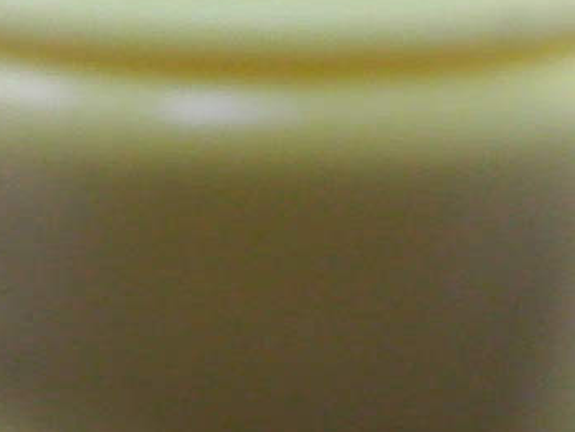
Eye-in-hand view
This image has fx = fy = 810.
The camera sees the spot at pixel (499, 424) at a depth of 13.0 cm.
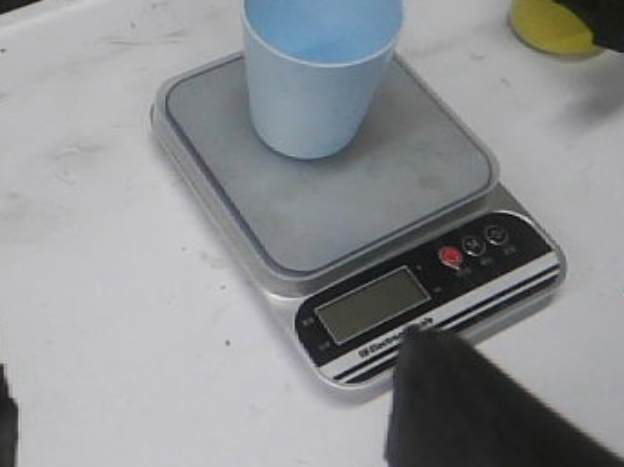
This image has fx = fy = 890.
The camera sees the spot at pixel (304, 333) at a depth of 42.2 cm.
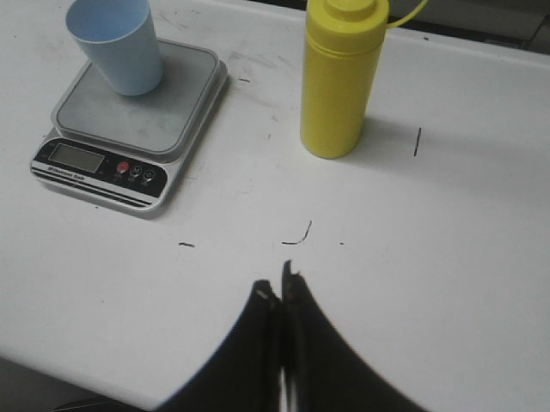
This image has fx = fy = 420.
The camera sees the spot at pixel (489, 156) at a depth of 44.2 cm.
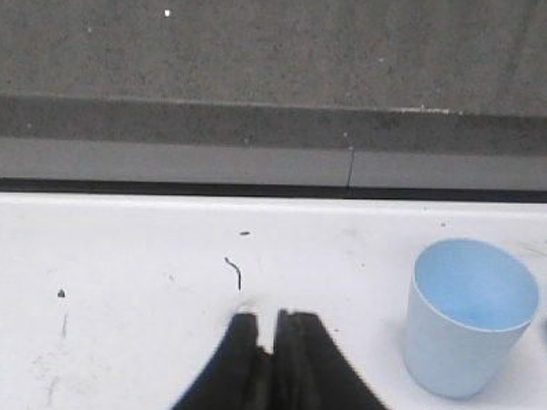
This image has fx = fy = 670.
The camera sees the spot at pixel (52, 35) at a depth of 57.5 cm.
